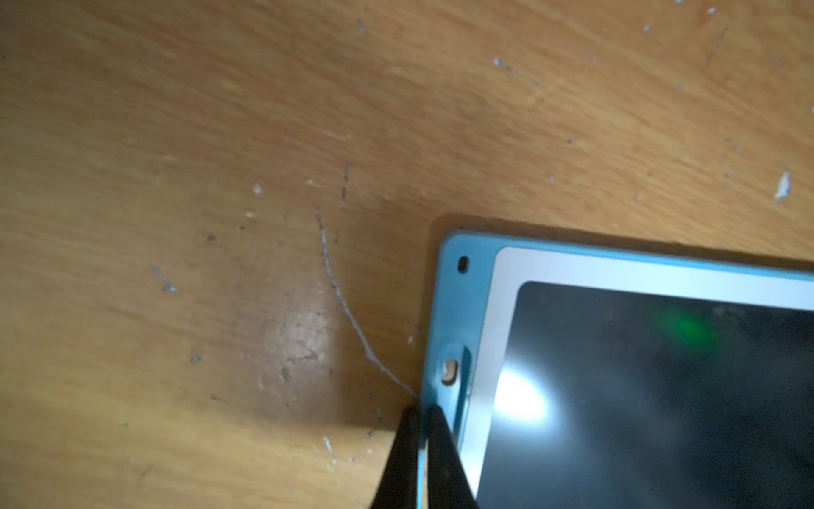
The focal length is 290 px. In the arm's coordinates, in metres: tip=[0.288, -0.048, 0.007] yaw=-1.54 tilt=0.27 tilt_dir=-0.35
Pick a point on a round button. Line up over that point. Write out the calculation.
Round button: pixel (449, 373)
Where the gripper would land: (415, 413)
Offset right in the image ≈ 0.010 m
Offset up in the image ≈ 0.016 m
Image right, in the arm's axes = (cos(yaw), sin(yaw)) = (cos(-1.54), sin(-1.54)) = (0.031, -1.000)
Image up, in the arm's axes = (-sin(yaw), cos(yaw)) = (1.000, 0.031)
Move = offset right · image right + offset up · image up = 0.010 · (0.031, -1.000) + 0.016 · (1.000, 0.031) = (0.016, -0.010) m
New position = tip + move = (0.288, -0.048) + (0.016, -0.010) = (0.304, -0.058) m
Length of the move = √(0.016² + (-0.010)²) = 0.019 m
Lined up before moving (within 0.02 m)? 0.019 < 0.02, so yes
